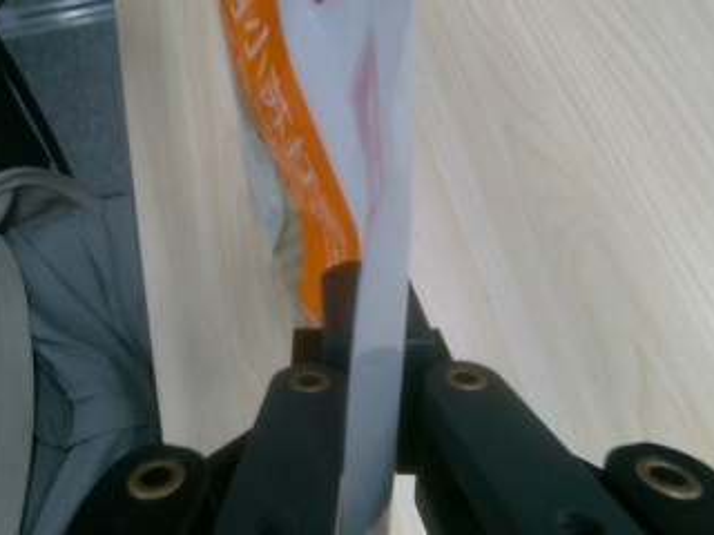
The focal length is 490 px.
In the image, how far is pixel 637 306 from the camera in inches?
11.33

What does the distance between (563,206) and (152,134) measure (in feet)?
0.874

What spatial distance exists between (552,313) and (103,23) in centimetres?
127.6

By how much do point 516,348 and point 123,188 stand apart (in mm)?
931

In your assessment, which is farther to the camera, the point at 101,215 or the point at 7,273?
the point at 101,215

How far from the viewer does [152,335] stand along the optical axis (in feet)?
0.867

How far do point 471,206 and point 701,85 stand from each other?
19.1 cm

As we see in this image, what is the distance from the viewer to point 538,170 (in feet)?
1.040

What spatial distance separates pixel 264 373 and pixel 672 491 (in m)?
0.224

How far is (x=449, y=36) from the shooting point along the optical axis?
35.4 centimetres

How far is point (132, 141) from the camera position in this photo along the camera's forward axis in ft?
1.014

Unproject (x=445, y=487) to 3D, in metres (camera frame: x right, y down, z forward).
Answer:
(0.011, 0.029, 0.064)

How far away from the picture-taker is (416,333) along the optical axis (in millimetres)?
84

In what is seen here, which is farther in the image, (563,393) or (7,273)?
(7,273)

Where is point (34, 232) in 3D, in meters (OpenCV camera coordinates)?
(-0.247, -0.027, 0.351)

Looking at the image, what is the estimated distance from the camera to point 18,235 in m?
0.348

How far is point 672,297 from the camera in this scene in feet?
0.955

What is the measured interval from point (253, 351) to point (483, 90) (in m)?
0.232

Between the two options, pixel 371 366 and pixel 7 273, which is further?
pixel 7 273

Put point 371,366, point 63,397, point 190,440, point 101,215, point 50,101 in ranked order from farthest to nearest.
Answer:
point 50,101
point 101,215
point 63,397
point 190,440
point 371,366

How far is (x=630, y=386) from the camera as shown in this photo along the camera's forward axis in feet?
0.887

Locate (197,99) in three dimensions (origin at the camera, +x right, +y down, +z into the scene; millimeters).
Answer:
(-109, -115, 322)

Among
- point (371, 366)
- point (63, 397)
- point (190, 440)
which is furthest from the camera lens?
point (63, 397)
